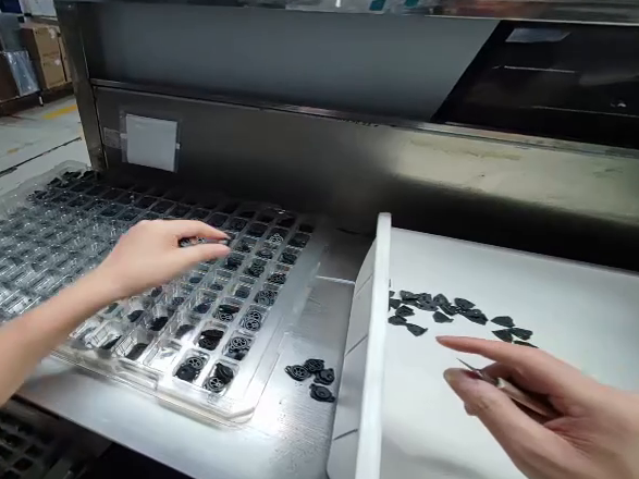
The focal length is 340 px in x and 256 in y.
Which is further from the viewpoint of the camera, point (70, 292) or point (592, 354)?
point (592, 354)

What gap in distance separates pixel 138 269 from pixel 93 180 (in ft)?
1.401

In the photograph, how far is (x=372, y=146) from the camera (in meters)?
0.610

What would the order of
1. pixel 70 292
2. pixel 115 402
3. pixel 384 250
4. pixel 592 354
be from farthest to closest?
pixel 592 354
pixel 384 250
pixel 115 402
pixel 70 292

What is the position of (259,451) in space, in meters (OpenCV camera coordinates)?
(-0.044, 0.270, 0.296)

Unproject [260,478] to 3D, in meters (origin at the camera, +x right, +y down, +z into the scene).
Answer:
(-0.040, 0.287, 0.273)

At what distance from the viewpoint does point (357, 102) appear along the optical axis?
20.56 inches

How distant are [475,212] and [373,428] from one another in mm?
440

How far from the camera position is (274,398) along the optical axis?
0.346m

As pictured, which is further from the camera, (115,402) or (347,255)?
(347,255)

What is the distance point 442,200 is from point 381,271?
0.234 meters

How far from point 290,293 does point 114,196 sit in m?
0.374

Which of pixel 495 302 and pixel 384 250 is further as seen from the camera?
pixel 495 302

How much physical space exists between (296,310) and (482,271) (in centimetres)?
27.9

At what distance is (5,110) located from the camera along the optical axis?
2284 mm

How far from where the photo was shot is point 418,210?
2.000ft

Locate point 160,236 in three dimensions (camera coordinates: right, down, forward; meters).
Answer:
(-0.138, -0.009, 0.293)

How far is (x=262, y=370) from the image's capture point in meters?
0.347

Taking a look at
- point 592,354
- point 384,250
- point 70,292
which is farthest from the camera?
point 592,354

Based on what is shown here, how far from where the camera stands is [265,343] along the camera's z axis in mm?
377

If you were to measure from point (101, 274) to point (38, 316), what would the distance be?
7.4 cm

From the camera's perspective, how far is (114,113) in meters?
0.531

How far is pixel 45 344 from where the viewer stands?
22.3 centimetres
